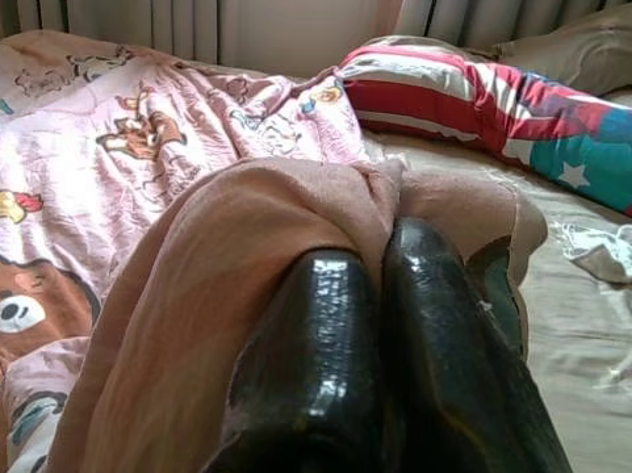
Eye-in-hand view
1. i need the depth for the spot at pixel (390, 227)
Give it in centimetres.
9.6
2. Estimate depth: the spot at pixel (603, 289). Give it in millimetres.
821
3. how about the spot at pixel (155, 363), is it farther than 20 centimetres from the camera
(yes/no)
No
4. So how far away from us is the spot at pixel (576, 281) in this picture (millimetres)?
827
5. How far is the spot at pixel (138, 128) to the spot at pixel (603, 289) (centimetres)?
88.8
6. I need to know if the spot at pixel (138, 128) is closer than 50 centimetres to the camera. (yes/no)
No
